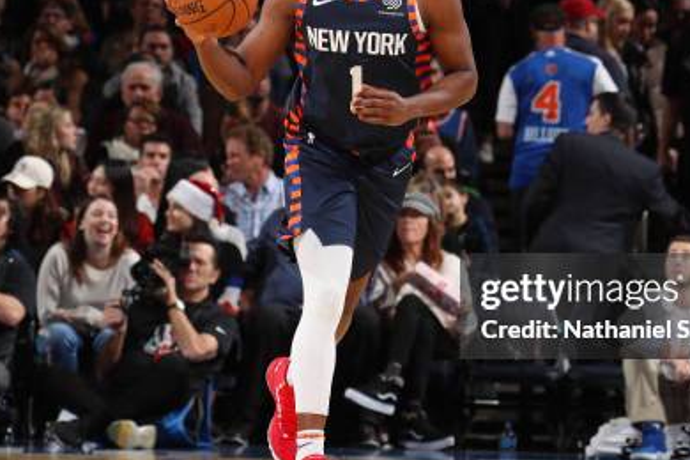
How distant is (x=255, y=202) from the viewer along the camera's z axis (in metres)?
16.5

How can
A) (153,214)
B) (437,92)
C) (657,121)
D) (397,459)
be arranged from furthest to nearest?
(657,121)
(153,214)
(397,459)
(437,92)

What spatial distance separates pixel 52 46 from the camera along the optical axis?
19135 mm

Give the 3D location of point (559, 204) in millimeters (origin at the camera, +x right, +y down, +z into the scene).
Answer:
(1238, -148, 15761)

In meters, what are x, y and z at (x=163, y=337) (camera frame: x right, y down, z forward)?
(-0.96, 0.57, 14.56)

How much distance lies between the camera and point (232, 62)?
9.58 meters

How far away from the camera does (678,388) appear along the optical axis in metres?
14.3

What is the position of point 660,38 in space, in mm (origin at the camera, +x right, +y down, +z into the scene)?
(2549, -1549, 22064)

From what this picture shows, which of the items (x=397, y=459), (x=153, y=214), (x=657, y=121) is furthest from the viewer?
(x=657, y=121)

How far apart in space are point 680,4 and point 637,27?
88 cm

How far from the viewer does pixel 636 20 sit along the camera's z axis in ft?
70.6

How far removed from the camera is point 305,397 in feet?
30.8

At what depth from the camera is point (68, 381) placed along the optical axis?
14306 mm

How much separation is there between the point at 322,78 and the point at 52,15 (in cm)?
1050

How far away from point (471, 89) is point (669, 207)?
6.28m

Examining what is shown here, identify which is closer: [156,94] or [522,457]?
[522,457]

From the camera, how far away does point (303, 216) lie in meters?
9.61

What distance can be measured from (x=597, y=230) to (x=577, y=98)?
2.33 meters

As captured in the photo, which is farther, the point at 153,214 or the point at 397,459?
the point at 153,214

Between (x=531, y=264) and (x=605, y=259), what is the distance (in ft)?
1.38

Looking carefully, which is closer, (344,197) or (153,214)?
(344,197)

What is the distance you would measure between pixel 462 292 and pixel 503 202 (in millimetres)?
5020

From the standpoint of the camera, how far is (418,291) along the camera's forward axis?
15.3m
